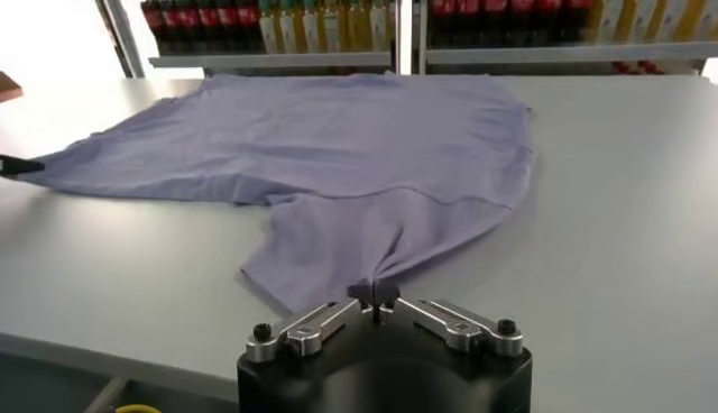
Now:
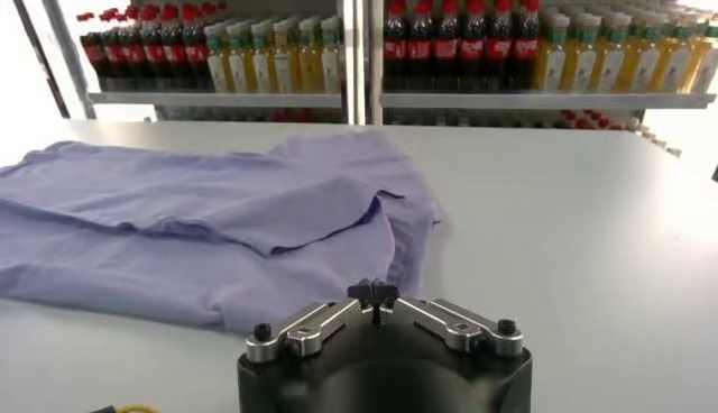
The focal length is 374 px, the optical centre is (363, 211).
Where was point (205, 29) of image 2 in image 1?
out of view
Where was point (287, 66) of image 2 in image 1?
[336, 25]
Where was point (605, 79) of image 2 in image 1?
[664, 27]
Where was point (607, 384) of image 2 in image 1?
[669, 265]
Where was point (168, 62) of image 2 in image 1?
[222, 25]
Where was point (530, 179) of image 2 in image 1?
[591, 118]
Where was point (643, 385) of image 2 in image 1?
[700, 266]
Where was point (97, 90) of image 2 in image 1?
[156, 55]
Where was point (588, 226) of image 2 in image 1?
[649, 155]
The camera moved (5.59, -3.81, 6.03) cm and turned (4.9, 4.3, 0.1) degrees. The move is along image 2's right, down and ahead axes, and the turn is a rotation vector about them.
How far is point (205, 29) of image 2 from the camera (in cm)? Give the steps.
Match in image 1: out of view, so can't triangulate
Depth ≈ 109.9 cm
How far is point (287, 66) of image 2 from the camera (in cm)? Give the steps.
Match in image 1: (336, 25)
Lens distortion: small
Corrected for the turn = (336, 25) rotated by (-4.9, -4.3, -0.1) degrees = (309, 62)
Shift in x = 309 − 287 = 22 px
Pixels from centre = 309 − 363 = -54 px
Depth = (focal length × move right − pixels from centre × move ahead) ÷ shift = (374 × 5.59 − (-54) × 6.03) ÷ 22 = (2090.66 − (-325.62)) ÷ 22 = 2416.28 ÷ 22 = 109.8 cm
